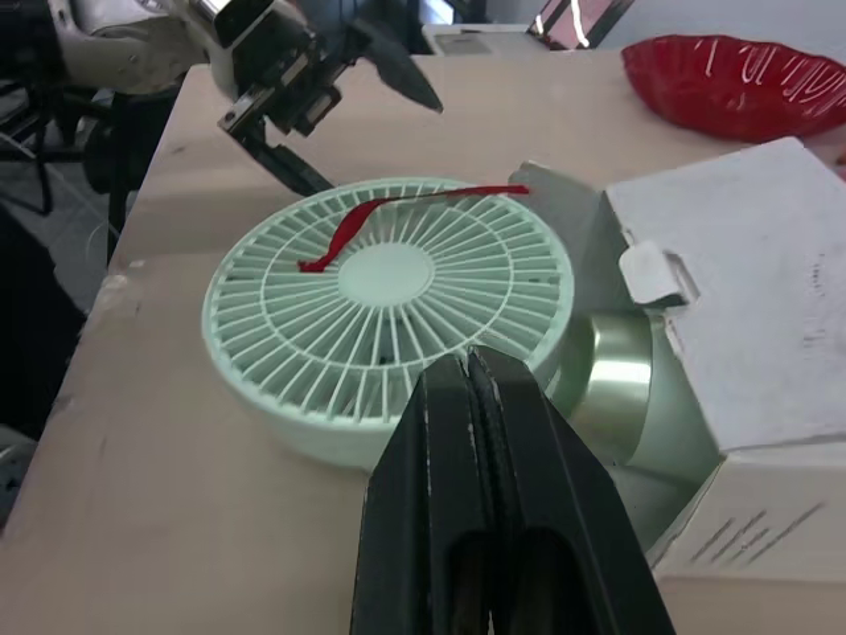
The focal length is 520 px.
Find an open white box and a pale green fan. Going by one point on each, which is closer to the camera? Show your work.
Open white box: pixel (740, 304), depth ≈ 14.8 cm
Pale green fan: pixel (382, 285), depth ≈ 18.3 cm
Depths: 14.8 < 18.3
Closer: open white box
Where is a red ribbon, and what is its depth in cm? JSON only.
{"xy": [349, 228], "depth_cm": 21.3}
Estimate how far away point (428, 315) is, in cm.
16.8
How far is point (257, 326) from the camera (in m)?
0.178
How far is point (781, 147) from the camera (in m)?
0.183
